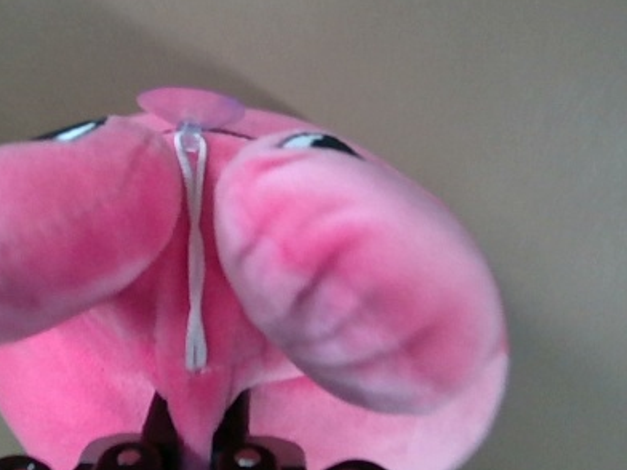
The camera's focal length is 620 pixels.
Report the point-to-point distance between the toy near 197,267 and the spot at 549,130. Roughly 0.197 metres.
